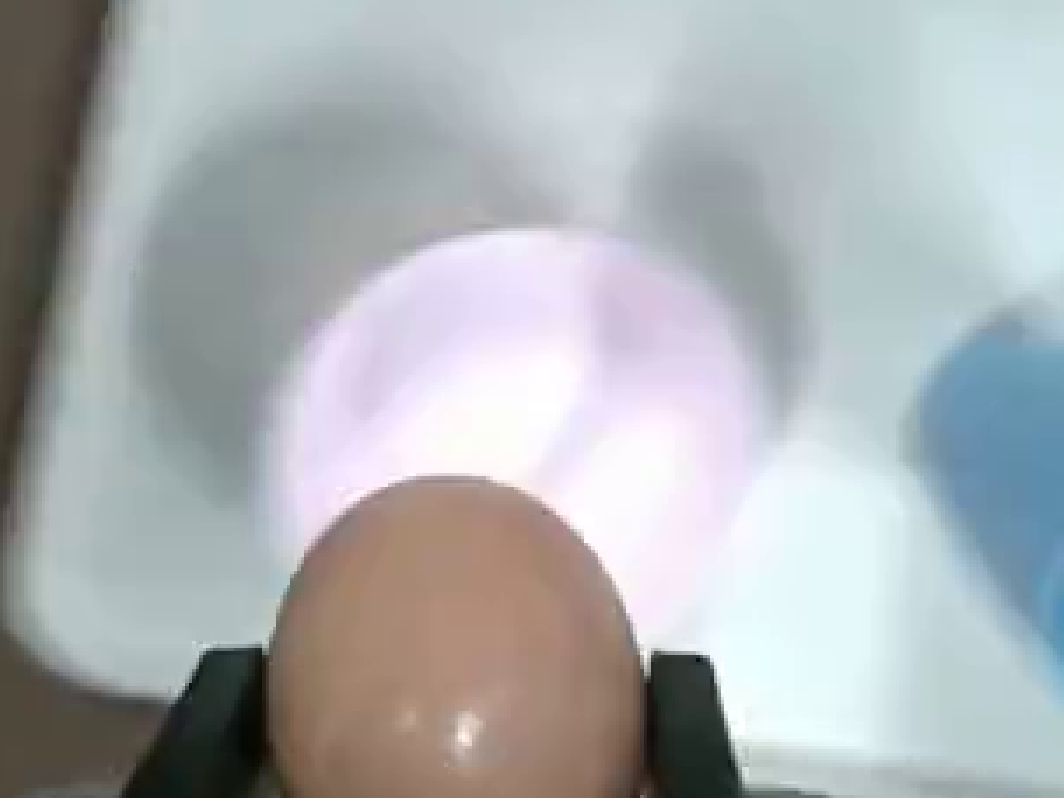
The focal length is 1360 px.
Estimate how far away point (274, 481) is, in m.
0.37
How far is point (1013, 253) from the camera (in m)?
0.38
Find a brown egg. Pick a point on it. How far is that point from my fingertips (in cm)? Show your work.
Where the fingertips would meet: pixel (463, 722), depth ≈ 15.6 cm
Brown egg: pixel (453, 708), depth ≈ 12.8 cm
Forward = object depth - fingertip depth = 12.8 - 15.6 = -2.8 cm
Right of the fingertips ≈ 0.1 cm
Down from the fingertips ≈ -1.0 cm
Total distance = √(forward² + right² + down²) = √((-2.8)² + 0.1² + (-1.0)²) = 3.0 cm
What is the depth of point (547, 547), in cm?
14.2
